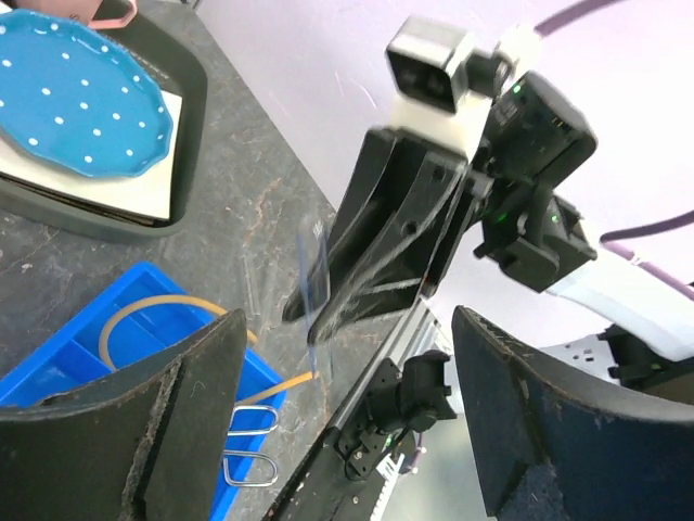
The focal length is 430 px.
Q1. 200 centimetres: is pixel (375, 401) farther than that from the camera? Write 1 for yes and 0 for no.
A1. 0

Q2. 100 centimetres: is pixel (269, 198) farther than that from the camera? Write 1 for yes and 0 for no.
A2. 0

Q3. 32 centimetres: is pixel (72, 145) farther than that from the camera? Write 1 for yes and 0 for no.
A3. 1

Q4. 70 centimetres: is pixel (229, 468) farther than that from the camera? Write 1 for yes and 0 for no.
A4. 0

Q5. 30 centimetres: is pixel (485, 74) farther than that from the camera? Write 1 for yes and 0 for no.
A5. 0

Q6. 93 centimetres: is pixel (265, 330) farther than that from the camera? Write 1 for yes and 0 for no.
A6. 0

